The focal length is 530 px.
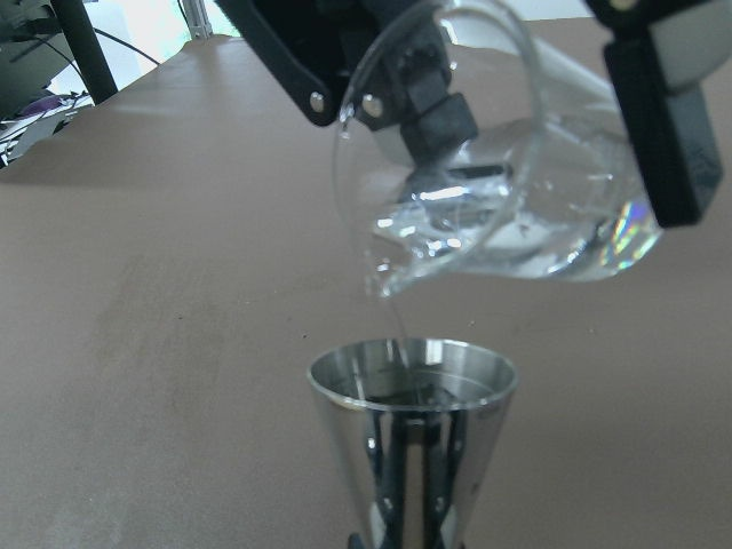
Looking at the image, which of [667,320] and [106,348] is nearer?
[667,320]

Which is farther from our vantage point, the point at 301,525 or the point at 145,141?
the point at 145,141

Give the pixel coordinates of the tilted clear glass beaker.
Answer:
(479, 200)

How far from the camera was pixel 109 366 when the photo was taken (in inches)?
13.52

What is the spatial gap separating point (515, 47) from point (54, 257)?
455mm

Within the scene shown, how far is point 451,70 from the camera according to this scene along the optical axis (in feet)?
0.373

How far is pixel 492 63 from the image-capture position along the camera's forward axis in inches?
4.39

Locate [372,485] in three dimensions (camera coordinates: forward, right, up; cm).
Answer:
(10.8, 0.1, -4.2)

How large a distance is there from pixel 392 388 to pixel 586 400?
19.5 centimetres

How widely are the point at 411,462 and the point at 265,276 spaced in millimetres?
314

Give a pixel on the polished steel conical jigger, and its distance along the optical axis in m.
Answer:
[411, 428], 0.101 m

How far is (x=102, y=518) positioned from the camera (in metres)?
0.260

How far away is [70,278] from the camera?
1.400ft

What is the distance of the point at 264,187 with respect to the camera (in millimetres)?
519

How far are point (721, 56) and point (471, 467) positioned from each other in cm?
8.9

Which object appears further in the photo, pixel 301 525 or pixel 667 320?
pixel 667 320

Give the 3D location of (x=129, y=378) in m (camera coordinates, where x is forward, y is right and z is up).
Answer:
(0.333, -0.148, -0.063)

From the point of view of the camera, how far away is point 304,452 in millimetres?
278

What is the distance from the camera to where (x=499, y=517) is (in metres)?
0.241
